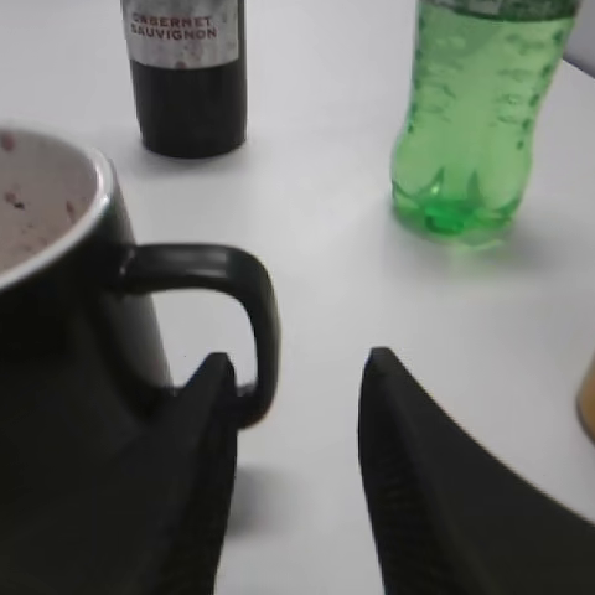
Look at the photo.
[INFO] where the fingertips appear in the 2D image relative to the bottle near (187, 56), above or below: below
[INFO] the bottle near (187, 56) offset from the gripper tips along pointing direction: 20.7 centimetres
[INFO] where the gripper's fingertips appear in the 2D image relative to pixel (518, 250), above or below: below
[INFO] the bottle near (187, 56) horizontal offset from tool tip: left 5.0 centimetres
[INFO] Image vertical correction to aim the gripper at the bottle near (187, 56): up
